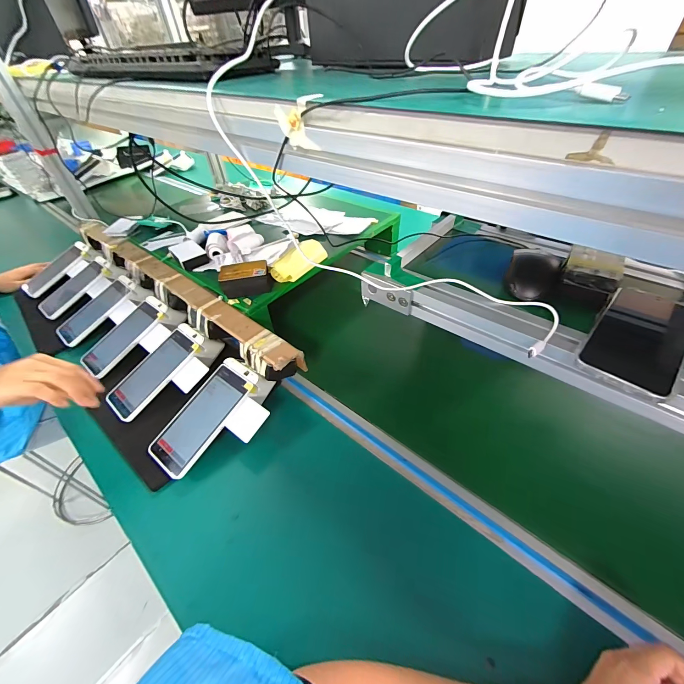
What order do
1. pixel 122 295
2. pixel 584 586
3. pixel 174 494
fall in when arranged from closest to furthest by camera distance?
pixel 584 586
pixel 174 494
pixel 122 295

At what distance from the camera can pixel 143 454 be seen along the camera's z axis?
0.477m

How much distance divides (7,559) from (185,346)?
1.212 metres

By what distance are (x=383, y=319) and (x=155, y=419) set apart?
55.7cm

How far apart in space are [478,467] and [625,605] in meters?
0.396

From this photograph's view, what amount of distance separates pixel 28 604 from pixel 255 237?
1459 mm

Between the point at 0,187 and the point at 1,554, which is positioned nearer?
the point at 1,554

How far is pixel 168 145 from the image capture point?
1.530 m

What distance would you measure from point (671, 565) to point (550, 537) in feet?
0.571

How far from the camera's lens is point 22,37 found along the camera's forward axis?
0.838 metres

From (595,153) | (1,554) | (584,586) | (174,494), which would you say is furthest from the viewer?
(1,554)

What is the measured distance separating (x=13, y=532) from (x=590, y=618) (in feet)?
5.283

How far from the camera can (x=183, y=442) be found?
0.468 m

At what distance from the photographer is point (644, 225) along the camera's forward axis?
0.184 meters

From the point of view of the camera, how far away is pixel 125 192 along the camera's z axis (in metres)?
1.599

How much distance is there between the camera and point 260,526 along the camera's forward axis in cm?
42.2

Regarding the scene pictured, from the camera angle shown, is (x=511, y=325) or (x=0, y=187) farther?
(x=0, y=187)

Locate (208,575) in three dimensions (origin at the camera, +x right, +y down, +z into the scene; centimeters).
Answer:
(-16.4, 28.6, 38.0)

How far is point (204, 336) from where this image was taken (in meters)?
0.583

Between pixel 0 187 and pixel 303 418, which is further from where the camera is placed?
pixel 0 187

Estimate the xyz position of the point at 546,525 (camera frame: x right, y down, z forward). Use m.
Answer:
(0.405, 0.362, 0.612)

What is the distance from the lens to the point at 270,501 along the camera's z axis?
0.439m

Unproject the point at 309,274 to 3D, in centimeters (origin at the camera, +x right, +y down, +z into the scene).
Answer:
(-6.4, -13.3, 62.5)
